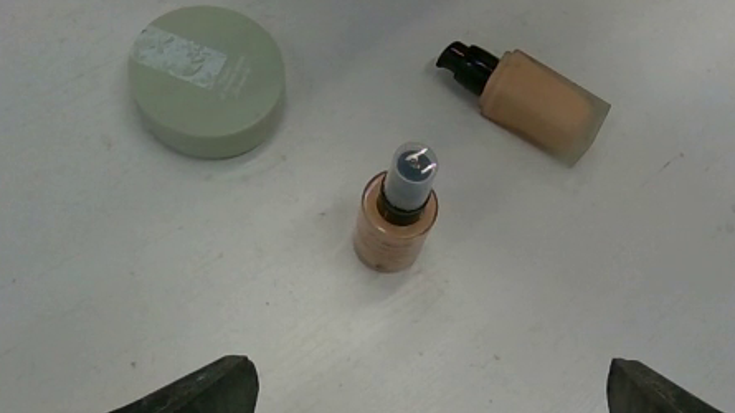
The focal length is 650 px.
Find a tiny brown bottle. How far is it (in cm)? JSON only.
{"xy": [400, 213], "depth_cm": 29.3}
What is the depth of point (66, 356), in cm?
30.5
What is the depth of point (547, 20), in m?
0.418
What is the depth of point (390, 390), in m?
0.334
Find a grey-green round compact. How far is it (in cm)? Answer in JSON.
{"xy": [208, 81], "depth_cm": 32.6}
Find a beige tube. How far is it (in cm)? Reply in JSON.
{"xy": [539, 103], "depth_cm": 36.6}
